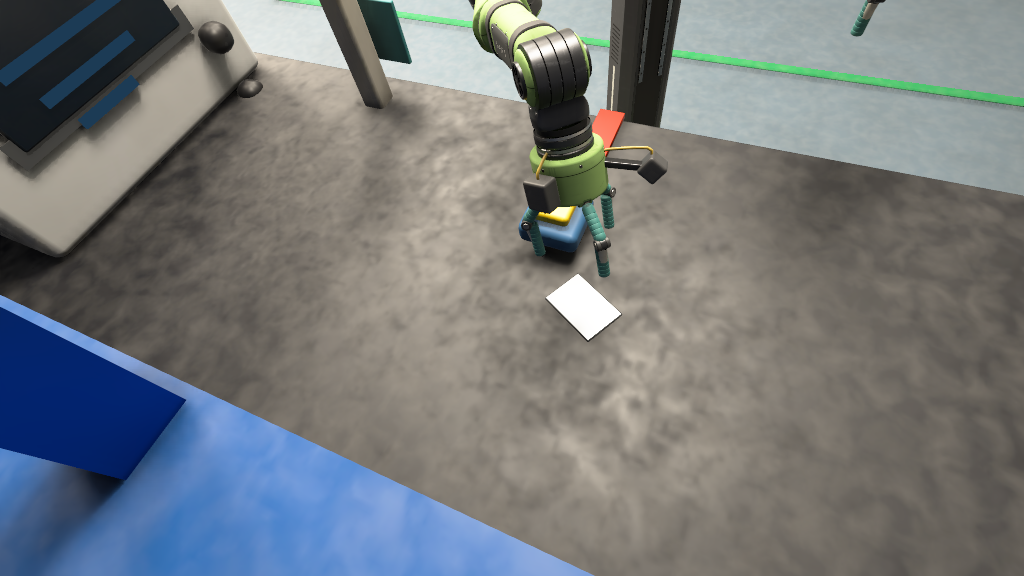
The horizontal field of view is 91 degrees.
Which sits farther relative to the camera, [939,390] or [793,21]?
[793,21]

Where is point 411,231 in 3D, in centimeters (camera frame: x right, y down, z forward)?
(-17.9, -10.1, 89.4)

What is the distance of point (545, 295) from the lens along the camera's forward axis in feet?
2.601

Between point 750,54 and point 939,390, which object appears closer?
point 939,390

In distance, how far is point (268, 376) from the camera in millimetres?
775

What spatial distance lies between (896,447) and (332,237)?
2.947ft

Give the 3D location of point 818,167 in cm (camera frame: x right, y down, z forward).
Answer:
(52.6, -20.7, 86.2)

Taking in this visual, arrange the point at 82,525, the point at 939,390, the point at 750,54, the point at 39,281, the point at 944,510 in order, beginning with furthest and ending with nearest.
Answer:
1. the point at 750,54
2. the point at 39,281
3. the point at 939,390
4. the point at 944,510
5. the point at 82,525

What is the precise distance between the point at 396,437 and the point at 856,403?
61.4 cm

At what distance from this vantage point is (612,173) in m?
0.910

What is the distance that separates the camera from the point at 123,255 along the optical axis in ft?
3.105

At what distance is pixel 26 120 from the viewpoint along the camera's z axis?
0.832 m

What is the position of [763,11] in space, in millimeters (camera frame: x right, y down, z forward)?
(1218, -1339, 2431)

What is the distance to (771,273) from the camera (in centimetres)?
76.6

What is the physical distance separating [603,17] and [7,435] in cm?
281.6

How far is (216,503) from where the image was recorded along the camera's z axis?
323 millimetres

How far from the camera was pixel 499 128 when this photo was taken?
1.008 m

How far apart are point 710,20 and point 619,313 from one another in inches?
90.59

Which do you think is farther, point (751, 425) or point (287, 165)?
point (287, 165)

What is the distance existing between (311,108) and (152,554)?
3.300 feet

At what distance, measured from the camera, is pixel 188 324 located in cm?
84.5

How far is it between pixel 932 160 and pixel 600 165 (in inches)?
78.17

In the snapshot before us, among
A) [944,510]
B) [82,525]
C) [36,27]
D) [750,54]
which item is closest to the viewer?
[82,525]
